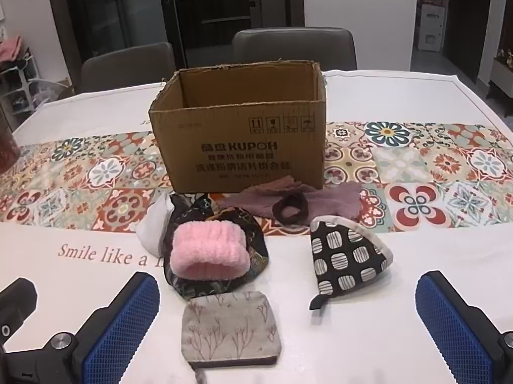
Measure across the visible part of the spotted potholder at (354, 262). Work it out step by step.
Physical size ≈ 8.6 cm
Endpoints: (313, 262), (390, 263)
Apparent size = √((390 - 313)² + (263 - 262)²) = 77 px
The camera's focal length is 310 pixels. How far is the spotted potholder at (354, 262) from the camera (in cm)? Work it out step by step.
Depth = focal length × physical size / apparent size = 310 × 8.6 / 77 = 34.6 cm
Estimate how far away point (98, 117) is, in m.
0.734
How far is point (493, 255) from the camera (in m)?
0.356
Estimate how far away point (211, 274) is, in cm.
32.6
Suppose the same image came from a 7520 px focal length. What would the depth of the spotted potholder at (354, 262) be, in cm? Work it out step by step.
Depth = focal length × physical size / apparent size = 7520 × 8.6 / 77 = 839.9 cm
